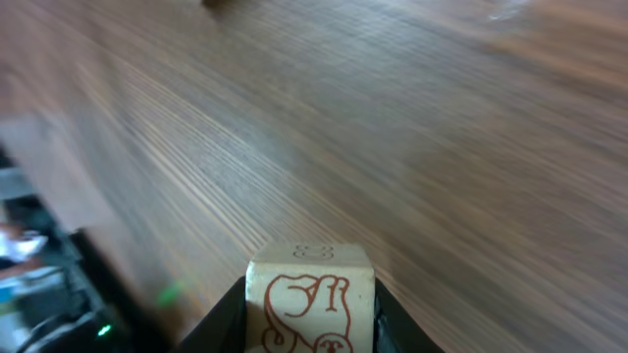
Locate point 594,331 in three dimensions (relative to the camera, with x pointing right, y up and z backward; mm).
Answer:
(85, -47, -95)

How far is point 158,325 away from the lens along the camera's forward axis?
0.328 metres

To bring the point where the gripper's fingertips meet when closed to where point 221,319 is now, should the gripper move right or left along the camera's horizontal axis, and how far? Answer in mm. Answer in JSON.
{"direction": "left", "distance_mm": 19}

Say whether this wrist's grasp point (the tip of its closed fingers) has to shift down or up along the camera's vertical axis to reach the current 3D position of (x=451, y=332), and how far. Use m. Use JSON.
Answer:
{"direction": "down", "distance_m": 0.027}

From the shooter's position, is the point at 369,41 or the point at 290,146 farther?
the point at 290,146

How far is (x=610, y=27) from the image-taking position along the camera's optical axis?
0.076 metres

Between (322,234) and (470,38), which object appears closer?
(470,38)

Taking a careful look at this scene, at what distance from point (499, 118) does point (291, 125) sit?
82 mm

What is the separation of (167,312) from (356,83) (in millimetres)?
292

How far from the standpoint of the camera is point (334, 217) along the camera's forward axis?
5.65 inches

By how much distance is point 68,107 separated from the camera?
0.311 m

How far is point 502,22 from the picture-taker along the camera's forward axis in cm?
8.7

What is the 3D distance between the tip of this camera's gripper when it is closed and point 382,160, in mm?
56

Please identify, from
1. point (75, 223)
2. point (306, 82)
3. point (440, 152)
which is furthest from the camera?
point (75, 223)

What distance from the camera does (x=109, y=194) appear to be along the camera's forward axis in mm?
309

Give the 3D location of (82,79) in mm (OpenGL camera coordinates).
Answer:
(-196, 82, -270)

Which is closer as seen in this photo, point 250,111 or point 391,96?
point 391,96

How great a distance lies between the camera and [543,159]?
0.297 ft

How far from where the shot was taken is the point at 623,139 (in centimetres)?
7.9

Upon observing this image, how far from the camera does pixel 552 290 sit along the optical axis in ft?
0.323

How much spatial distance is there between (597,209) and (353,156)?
7.6 cm

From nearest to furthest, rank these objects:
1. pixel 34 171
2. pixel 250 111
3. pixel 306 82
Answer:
pixel 306 82
pixel 250 111
pixel 34 171

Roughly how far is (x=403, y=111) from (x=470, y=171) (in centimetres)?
3.0

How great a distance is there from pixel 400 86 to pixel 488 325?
0.091 m

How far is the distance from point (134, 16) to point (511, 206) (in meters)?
0.226

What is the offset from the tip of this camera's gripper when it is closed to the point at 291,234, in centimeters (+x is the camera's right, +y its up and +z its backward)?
(-1.0, 0.5, -6.9)

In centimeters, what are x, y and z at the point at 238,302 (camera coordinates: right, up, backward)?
(-1.7, -3.0, -7.5)
